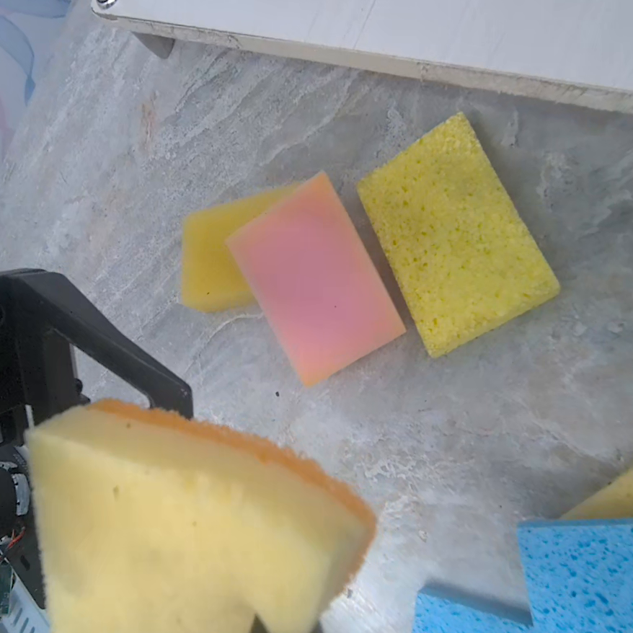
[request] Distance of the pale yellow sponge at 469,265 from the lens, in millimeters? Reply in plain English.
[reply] Relative to the camera, the pale yellow sponge at 469,265 sits at a depth of 282 millimeters.
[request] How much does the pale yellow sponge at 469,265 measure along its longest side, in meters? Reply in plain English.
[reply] Measured end to end, the pale yellow sponge at 469,265 is approximately 0.121 meters.
